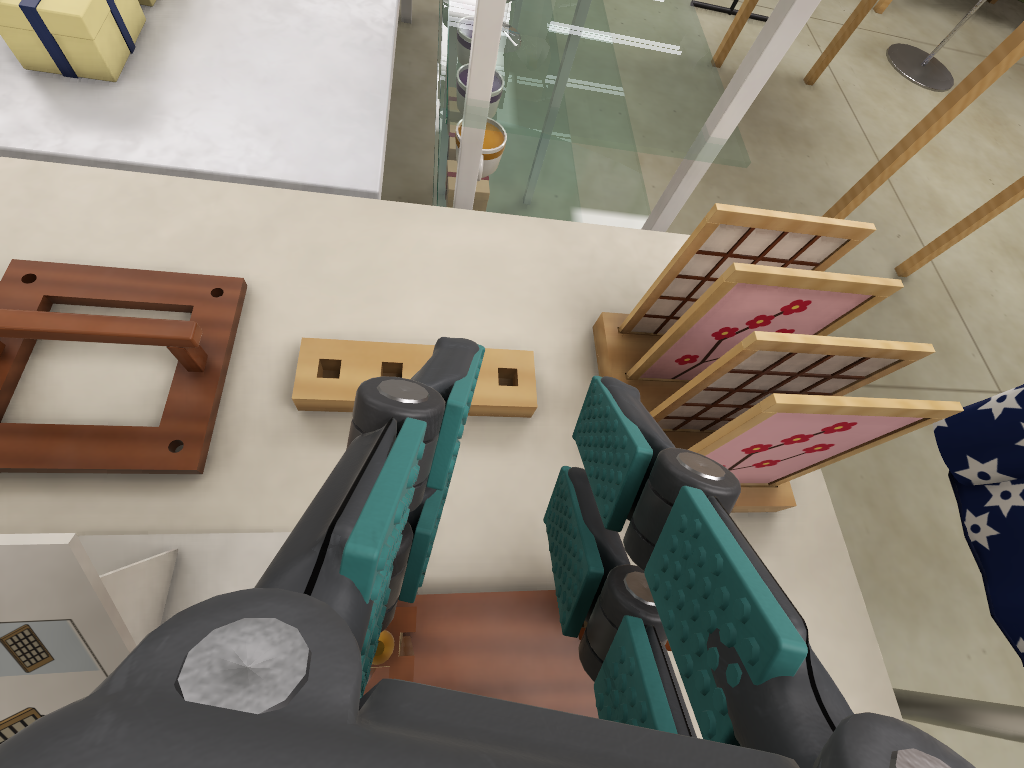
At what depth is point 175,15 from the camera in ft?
1.992

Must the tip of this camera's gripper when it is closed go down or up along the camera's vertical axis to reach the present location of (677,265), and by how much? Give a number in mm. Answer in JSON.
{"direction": "up", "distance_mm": 114}

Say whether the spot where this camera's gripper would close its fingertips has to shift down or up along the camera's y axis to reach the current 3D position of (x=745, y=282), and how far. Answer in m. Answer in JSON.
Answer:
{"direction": "up", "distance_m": 0.087}

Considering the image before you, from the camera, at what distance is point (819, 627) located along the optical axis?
0.409 metres

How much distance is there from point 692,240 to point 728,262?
4.8 cm

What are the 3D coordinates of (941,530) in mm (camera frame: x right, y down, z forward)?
(1230, 419, 1380)

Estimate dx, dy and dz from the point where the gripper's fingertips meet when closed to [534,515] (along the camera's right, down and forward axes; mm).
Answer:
(18, 88, 276)

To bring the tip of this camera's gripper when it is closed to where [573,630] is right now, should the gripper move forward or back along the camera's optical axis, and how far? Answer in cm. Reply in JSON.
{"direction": "back", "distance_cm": 1.7}

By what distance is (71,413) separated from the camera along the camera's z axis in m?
0.367

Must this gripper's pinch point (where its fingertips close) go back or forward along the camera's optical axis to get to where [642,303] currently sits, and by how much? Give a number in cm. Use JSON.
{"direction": "forward", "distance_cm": 29.4}

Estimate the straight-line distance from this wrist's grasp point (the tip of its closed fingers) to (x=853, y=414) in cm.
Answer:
25.0

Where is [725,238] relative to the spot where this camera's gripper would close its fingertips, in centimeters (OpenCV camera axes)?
(15.4, -12.7, 22.2)

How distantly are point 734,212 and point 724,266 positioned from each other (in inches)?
2.52

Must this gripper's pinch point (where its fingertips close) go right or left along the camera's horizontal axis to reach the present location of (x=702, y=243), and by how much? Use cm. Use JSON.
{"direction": "right", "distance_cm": 13.7}

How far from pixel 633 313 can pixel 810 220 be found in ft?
0.493

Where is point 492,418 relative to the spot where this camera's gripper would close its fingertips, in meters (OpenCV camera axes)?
(-0.019, 0.009, 0.306)

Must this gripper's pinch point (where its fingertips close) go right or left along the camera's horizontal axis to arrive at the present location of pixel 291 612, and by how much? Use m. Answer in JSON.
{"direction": "left", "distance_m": 0.019}

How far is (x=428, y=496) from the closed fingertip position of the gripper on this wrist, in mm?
26

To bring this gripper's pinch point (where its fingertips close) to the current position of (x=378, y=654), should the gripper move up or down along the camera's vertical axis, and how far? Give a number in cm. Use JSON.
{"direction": "down", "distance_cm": 5.6}

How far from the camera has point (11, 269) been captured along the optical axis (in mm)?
394
